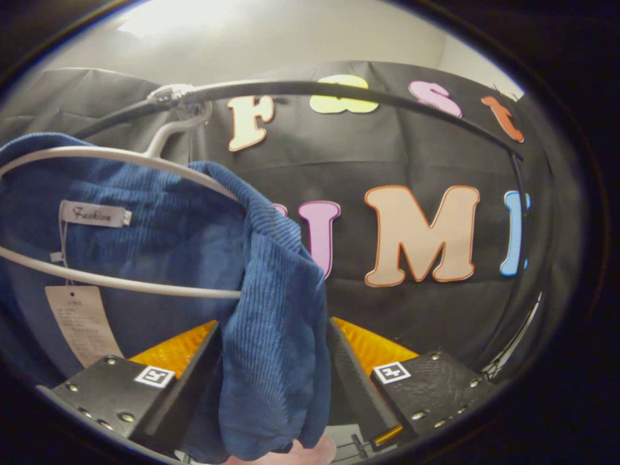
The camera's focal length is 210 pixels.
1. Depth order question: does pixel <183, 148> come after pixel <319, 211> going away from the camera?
yes
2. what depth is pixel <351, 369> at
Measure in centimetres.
8.0
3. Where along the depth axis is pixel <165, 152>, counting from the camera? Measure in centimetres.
62.8
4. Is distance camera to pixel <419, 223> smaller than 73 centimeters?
yes
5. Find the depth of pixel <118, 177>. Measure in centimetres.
9.1
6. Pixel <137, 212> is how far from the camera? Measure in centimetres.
10.3
